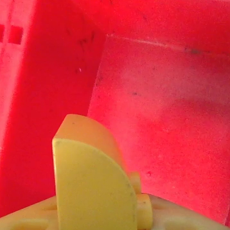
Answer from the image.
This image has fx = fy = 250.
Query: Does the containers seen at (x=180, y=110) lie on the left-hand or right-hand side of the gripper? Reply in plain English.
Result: Going by the photo, right.
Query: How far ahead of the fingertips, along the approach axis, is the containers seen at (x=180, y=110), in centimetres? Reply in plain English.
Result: 6.7 cm forward.
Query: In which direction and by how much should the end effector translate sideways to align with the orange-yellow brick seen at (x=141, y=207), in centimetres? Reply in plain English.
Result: From here, 0.9 cm to the right.
